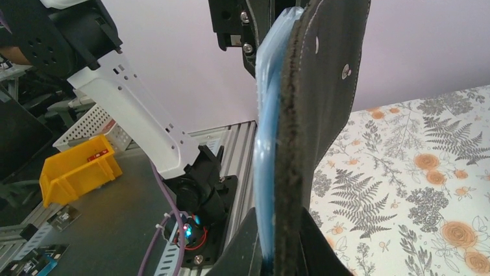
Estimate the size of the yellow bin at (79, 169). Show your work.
True size ≈ 19.0 cm
Edge pixels: (41, 188), (113, 156)
Size in the image = sqrt((113 - 41)^2 + (188 - 156)^2) = 79 px
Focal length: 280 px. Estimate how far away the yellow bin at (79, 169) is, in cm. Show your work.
Distance = focal length * true size / size in the image = 280 * 19.0 / 79 = 67.3 cm
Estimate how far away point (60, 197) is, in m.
0.663
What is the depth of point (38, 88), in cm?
267.0
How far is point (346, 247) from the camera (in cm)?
42.0
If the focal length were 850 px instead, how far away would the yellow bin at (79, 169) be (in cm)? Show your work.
Distance = focal length * true size / size in the image = 850 * 19.0 / 79 = 204.4 cm
